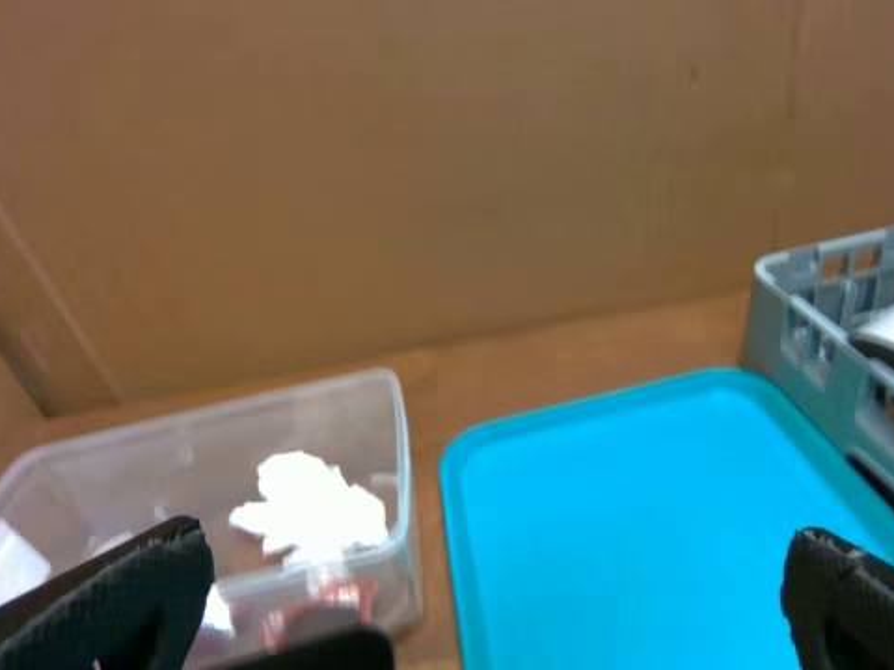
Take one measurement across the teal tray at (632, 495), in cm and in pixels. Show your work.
Physical size: about 30.9 cm
Opposite edges: (451, 559), (883, 501)
Apparent size = sqrt((883 - 451)^2 + (559 - 501)^2) = 436 px
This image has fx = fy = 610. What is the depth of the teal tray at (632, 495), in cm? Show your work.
Depth = focal length * physical size / apparent size = 610 * 30.9 / 436 = 43.2 cm
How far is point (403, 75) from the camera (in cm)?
56.2
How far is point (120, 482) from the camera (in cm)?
50.5
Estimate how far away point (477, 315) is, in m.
0.700
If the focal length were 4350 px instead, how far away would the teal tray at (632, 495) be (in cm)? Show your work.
Depth = focal length * physical size / apparent size = 4350 * 30.9 / 436 = 308.3 cm
